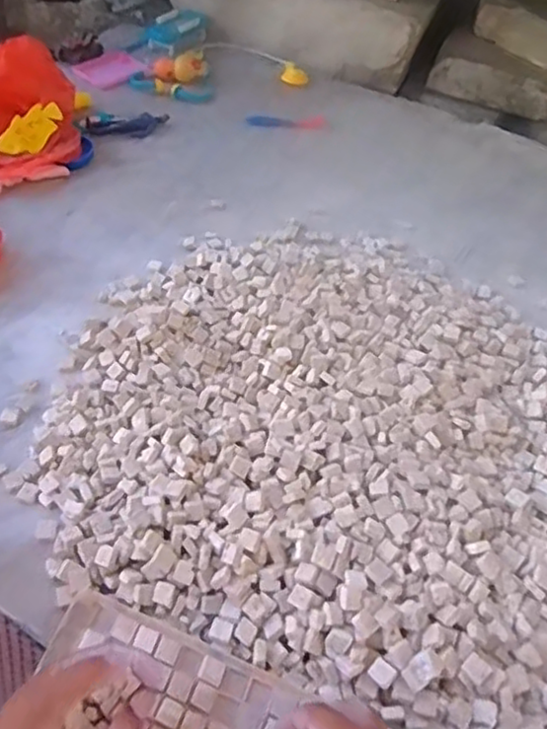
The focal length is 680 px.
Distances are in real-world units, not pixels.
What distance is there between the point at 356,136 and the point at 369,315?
1.440 feet

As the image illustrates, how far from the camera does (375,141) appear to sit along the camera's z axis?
104.1cm

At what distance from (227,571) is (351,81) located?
0.981 m

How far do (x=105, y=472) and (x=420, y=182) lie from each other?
0.630 meters

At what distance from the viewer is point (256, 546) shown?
0.534 metres

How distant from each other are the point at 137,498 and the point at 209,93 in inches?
30.47

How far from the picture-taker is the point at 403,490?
58.5 cm

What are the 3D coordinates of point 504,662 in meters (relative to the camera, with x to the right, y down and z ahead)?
(0.158, 0.206, 0.520)

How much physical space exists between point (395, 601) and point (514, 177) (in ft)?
2.366

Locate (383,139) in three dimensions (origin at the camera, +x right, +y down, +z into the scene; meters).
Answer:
(0.168, -0.356, 1.050)

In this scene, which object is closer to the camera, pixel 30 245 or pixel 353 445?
pixel 353 445

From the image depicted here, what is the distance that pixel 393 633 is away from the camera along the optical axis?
1.692 feet

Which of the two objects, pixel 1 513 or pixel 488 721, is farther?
pixel 1 513

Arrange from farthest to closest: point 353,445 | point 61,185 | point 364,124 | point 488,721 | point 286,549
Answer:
point 364,124 → point 61,185 → point 353,445 → point 286,549 → point 488,721

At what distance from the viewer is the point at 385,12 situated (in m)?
1.117

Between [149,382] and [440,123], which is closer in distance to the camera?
[149,382]

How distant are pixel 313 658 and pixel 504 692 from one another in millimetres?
128

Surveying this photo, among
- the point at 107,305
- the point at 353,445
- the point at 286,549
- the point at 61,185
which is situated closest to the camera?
the point at 286,549

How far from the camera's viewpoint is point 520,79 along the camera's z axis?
115.8 centimetres

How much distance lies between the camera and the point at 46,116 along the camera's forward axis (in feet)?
2.964

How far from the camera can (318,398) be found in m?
0.649

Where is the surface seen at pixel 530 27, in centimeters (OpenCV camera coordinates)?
(43.9, -58.7, 116.5)

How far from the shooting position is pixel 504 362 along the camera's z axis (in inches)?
28.43
